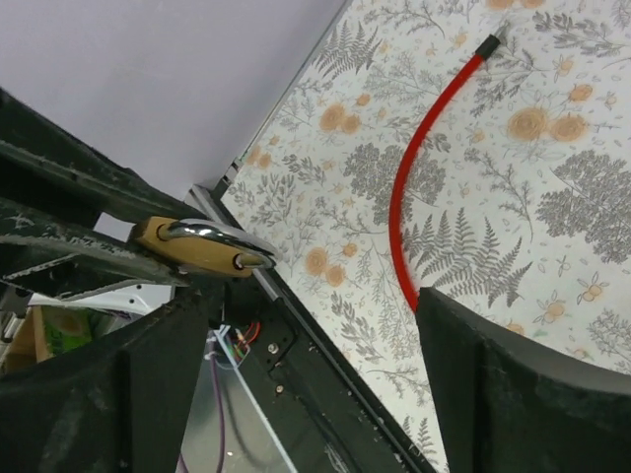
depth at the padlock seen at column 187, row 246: 13.1 centimetres
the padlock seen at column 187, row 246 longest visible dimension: 4.7 centimetres
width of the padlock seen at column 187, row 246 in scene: 1.7 centimetres
